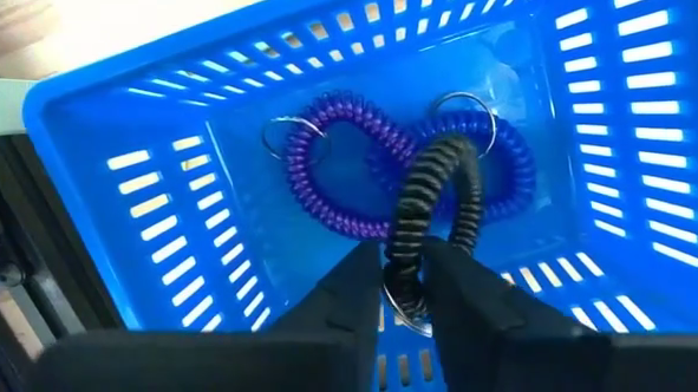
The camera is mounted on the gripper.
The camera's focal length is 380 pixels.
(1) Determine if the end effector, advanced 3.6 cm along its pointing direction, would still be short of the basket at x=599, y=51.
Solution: no
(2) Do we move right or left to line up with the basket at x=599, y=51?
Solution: right
